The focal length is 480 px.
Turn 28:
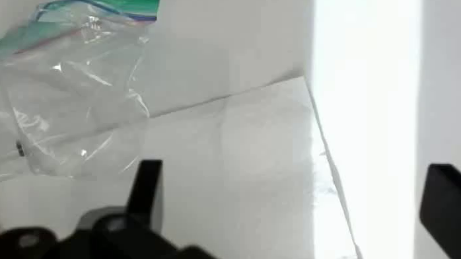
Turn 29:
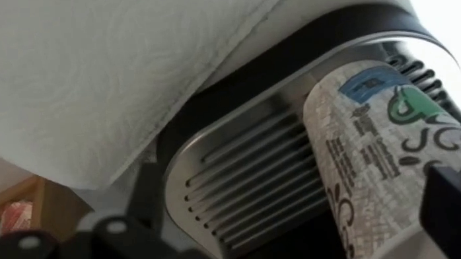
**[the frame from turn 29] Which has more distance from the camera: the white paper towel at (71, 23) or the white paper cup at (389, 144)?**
the white paper towel

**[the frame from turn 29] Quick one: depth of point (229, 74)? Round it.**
approx. 12 inches

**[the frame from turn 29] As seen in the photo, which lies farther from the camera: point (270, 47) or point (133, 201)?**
point (270, 47)

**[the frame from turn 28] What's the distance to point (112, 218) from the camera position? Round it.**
approx. 5 inches

